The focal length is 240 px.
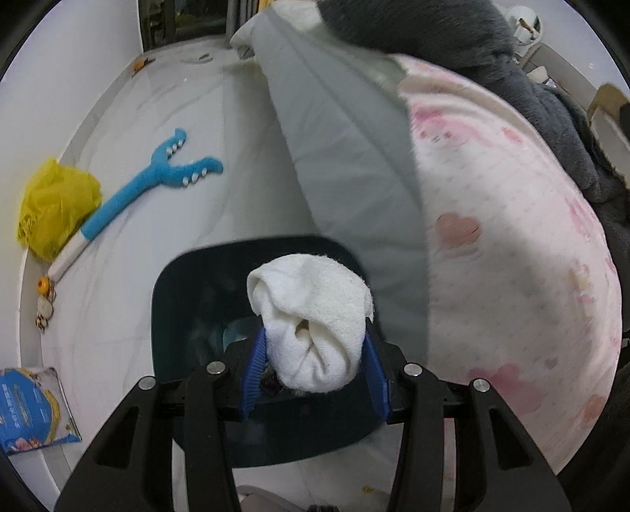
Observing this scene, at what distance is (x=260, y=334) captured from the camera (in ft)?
0.32

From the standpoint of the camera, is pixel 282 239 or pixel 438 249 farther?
pixel 282 239

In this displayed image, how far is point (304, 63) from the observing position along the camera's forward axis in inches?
12.19

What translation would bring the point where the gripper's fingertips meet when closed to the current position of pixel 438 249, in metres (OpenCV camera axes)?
(0.083, -0.043, 0.015)

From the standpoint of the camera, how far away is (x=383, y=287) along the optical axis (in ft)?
0.72

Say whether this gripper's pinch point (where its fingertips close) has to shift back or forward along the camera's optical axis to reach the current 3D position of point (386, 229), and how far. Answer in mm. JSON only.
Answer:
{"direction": "forward", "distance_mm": 74}

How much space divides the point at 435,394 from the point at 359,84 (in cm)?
27.6

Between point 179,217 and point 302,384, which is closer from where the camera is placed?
point 302,384

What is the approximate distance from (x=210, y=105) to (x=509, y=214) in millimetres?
1045

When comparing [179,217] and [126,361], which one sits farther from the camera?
[179,217]

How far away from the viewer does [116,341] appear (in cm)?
39.8

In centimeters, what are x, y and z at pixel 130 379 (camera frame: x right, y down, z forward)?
(-40.6, 26.1, 37.4)

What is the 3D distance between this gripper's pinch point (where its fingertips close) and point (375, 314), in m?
0.12

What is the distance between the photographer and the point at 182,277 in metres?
0.24

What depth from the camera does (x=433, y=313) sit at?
5.97 inches

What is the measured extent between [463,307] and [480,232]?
0.05 m

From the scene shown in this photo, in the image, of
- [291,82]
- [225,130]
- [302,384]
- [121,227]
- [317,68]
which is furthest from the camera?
[225,130]

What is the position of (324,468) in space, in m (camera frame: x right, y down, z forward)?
(0.023, 0.424, 0.361)

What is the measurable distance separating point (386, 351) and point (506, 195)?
12.8 centimetres

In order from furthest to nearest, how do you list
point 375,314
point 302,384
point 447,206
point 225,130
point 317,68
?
point 225,130 > point 317,68 > point 375,314 > point 447,206 > point 302,384

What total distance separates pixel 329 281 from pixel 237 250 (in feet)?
0.55

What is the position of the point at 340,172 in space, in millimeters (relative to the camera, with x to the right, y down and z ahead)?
(30, -100, 257)

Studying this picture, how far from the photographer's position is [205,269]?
0.26 metres

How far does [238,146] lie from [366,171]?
61.1 centimetres

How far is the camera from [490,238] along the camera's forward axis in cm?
11.9

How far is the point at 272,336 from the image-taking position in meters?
0.10

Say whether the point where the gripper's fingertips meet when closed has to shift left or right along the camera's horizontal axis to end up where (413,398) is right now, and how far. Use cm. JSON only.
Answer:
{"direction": "right", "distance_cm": 3.2}
